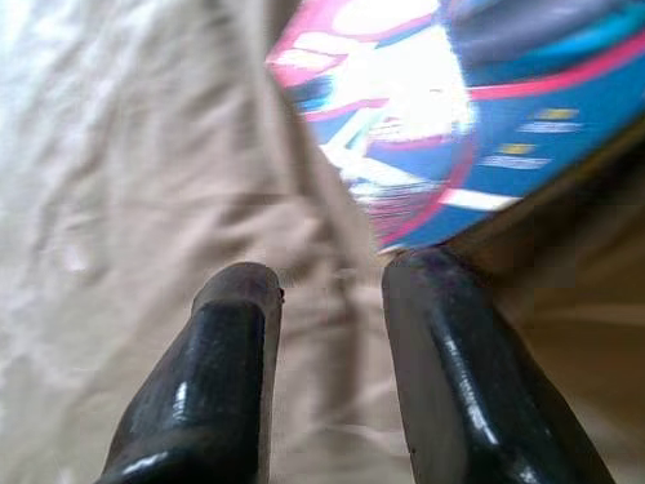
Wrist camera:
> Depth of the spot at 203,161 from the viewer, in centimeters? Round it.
The z-distance from the camera to the spot at 203,161 is 24cm.
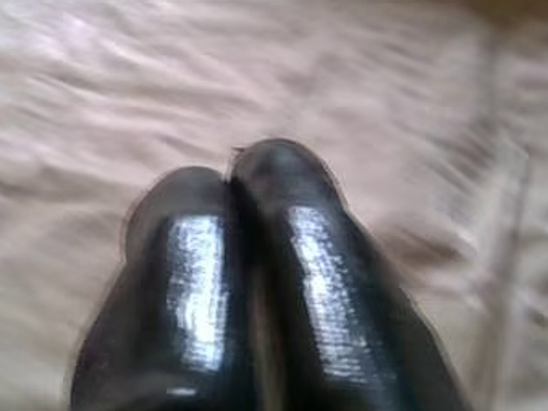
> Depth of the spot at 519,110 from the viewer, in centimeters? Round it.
The z-distance from the camera to the spot at 519,110 is 44cm.
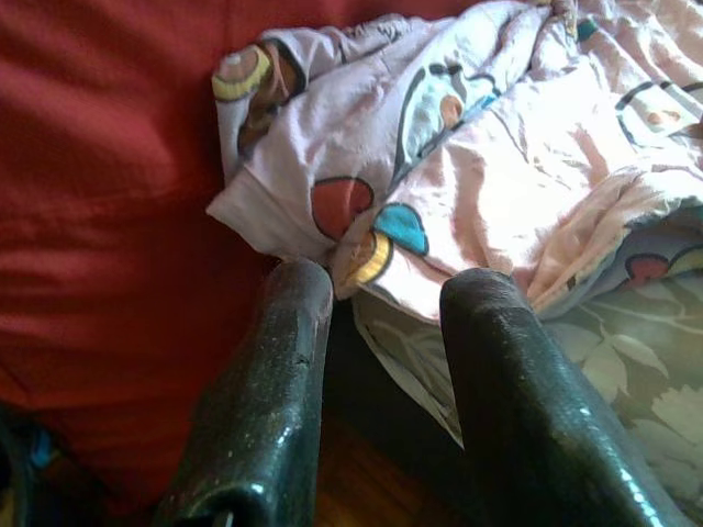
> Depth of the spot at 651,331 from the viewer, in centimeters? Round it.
The z-distance from the camera to the spot at 651,331 is 31cm.
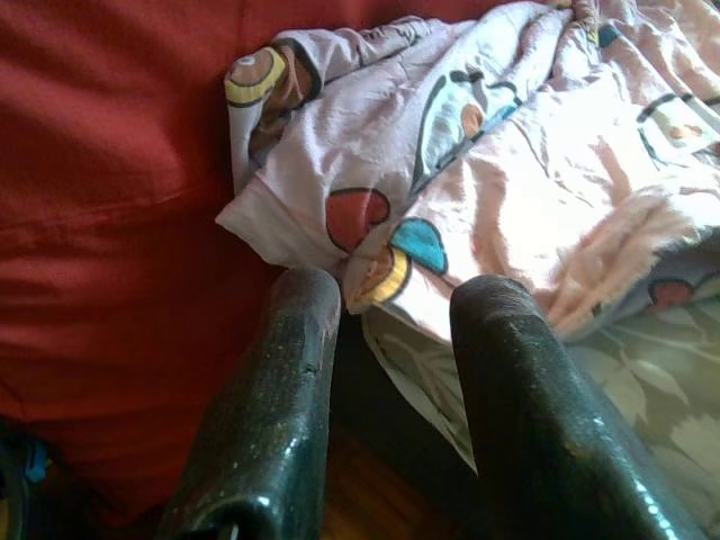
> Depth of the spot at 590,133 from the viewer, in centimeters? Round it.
The z-distance from the camera to the spot at 590,133 is 44cm.
